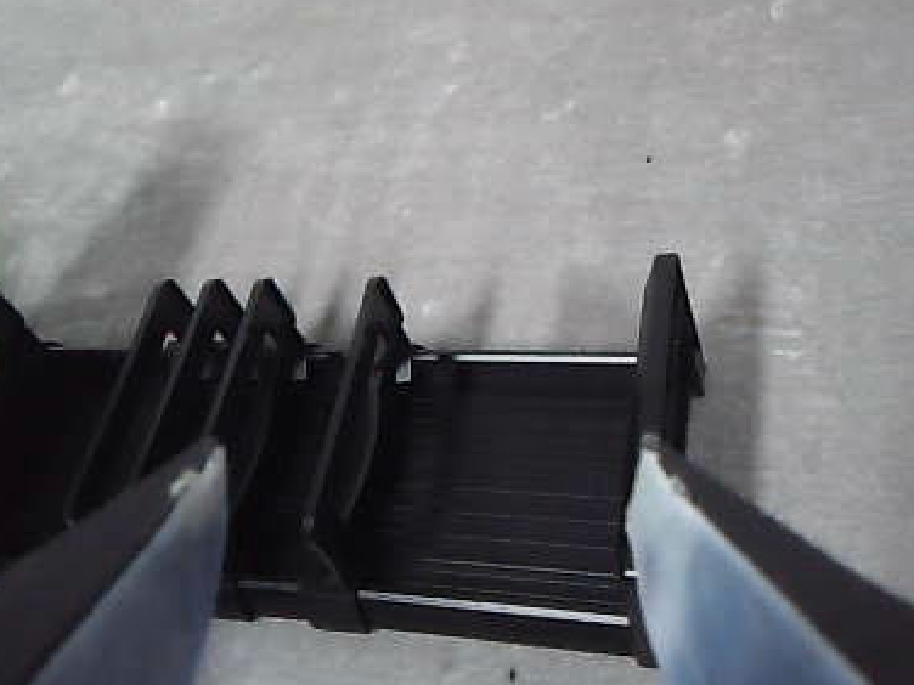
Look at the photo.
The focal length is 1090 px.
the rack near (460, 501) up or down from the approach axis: down
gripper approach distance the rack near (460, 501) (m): 0.243
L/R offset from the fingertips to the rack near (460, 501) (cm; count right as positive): +1.2
